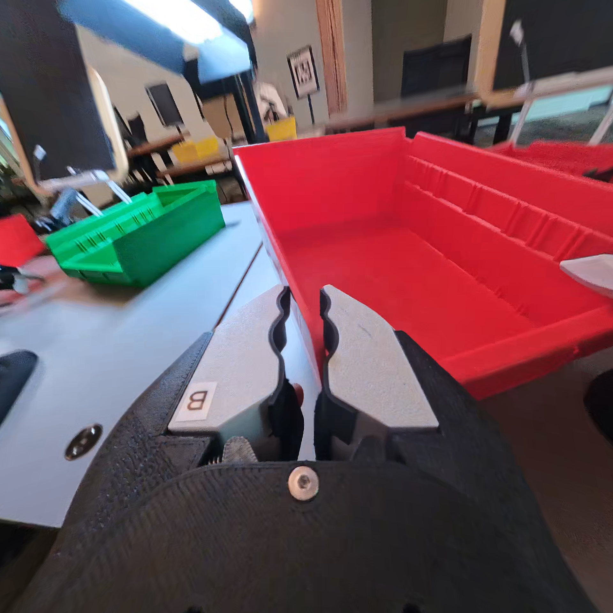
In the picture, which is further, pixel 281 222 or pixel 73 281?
pixel 73 281

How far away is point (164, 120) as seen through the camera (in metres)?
2.421

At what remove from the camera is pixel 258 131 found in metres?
0.716

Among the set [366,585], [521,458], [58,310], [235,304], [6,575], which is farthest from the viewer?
[6,575]

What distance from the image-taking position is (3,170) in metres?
3.823

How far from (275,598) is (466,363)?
0.125 metres

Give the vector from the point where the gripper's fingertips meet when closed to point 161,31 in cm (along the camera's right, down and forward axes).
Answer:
(-31.7, -59.3, 42.0)

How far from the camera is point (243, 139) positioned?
177.5 cm

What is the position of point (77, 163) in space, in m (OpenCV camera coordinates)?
(-0.581, -0.362, 0.654)

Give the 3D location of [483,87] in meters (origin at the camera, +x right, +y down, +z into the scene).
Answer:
(0.303, -0.376, 0.440)

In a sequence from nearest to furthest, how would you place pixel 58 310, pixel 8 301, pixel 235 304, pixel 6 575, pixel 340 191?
pixel 340 191
pixel 235 304
pixel 58 310
pixel 8 301
pixel 6 575

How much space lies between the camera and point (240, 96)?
4.135 feet

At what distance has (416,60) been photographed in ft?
6.206

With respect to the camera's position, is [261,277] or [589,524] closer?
[589,524]

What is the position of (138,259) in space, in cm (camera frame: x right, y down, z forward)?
(-29.9, -8.4, 45.7)

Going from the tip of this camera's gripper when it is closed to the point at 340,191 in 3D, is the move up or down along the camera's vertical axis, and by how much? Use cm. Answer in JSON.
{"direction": "up", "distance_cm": 14.3}

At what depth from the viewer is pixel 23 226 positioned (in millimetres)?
782

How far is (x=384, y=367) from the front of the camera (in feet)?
0.260

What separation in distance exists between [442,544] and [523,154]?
1.844 ft

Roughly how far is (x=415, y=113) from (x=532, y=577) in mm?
1858

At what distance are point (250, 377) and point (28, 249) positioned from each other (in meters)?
1.098

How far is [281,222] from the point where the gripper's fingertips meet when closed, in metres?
0.228

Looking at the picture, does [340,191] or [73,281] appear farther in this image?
[73,281]

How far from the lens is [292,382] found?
0.873 feet

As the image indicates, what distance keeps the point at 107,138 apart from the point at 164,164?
205.1 centimetres

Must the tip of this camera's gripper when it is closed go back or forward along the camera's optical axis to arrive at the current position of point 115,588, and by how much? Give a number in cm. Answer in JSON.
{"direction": "back", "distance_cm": 10.6}

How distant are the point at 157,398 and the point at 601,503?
0.849 ft
